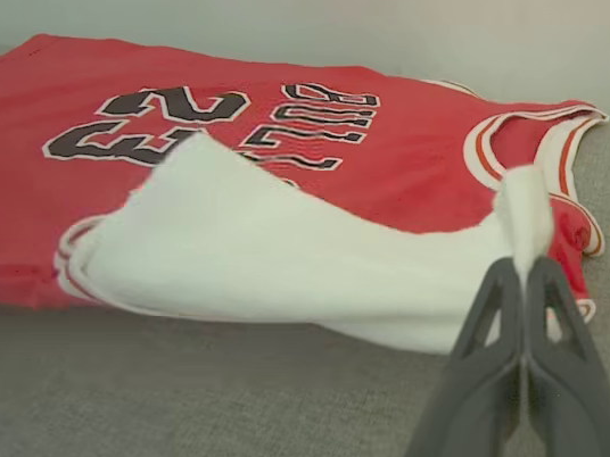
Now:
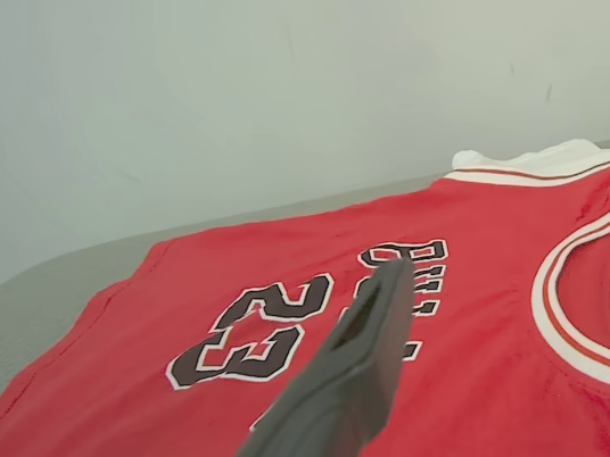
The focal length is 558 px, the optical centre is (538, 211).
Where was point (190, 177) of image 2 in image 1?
out of view
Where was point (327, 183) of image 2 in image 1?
[215, 28]
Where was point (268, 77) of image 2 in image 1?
out of view
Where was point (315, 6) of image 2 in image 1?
out of view
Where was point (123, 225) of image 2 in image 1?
out of view
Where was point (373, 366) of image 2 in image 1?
on the gripper
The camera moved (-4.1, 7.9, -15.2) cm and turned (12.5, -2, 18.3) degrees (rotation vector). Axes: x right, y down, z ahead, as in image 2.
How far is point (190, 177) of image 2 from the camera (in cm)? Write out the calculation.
Same point in image 1: out of view, so can't triangulate
Depth by eye ≈ 70.7 cm
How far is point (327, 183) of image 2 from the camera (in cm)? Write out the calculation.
Same point in image 1: (215, 28)
Lens distortion: small
Corrected for the turn = (215, 28) rotated by (-12.5, 2, -18.3) degrees = (228, 257)
Shift in x = 228 − 327 = -99 px
Pixels from centre = 228 − 538 = -310 px
Depth = (focal length × move right − pixels from centre × move ahead) ÷ shift = (558 × (-4.1) − (-310) × (-15.2)) ÷ (-99) = (-2287.8 − 4712) ÷ (-99) = -6999.8 ÷ (-99) = 70.7 cm
